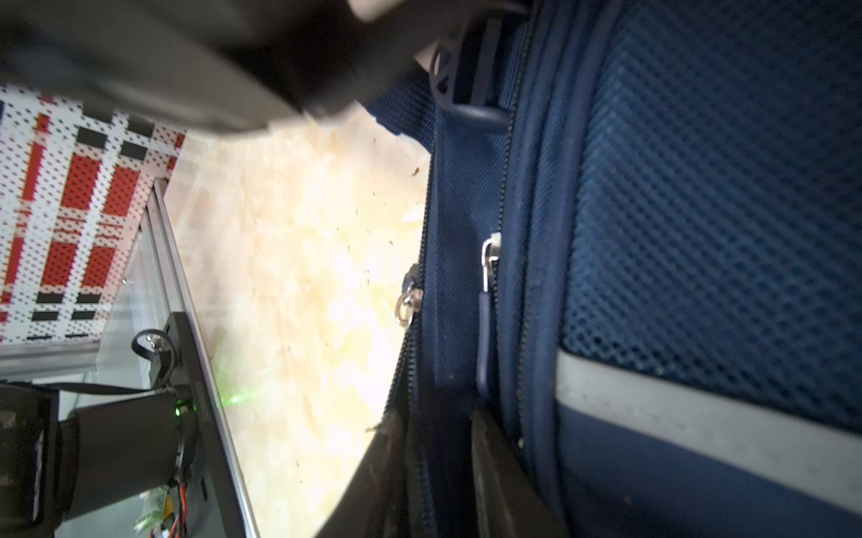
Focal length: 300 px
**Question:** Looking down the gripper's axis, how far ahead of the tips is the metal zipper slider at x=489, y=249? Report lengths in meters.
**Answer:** That'd be 0.023 m.

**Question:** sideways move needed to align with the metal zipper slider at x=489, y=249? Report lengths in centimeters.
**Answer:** Estimate: 1.7 cm right.

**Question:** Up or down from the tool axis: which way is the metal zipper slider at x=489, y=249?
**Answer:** Go up.

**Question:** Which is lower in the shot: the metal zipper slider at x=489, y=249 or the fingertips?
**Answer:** In the shot, the fingertips appear lower than the metal zipper slider at x=489, y=249.

